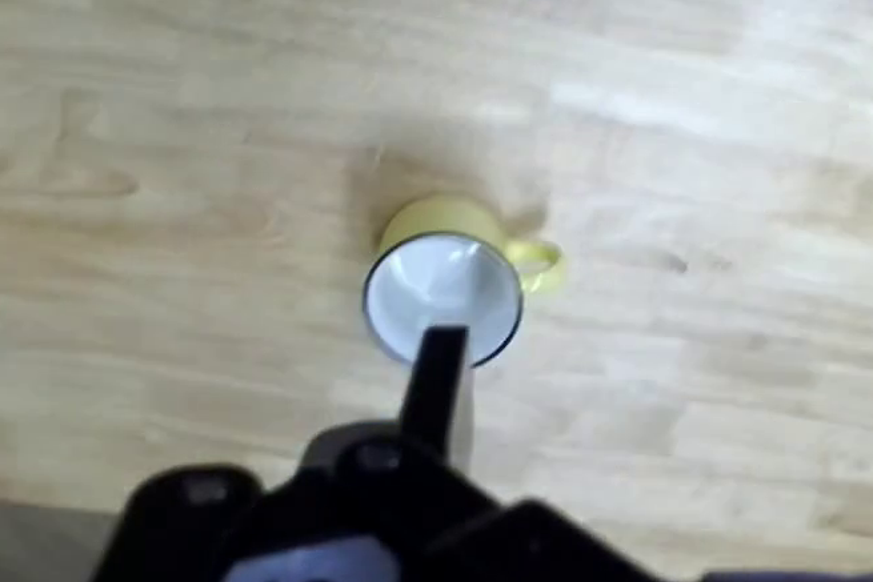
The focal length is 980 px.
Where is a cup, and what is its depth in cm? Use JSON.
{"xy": [459, 272], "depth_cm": 66.6}
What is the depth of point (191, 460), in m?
0.72
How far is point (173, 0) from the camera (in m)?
0.59
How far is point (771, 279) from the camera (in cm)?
70.2
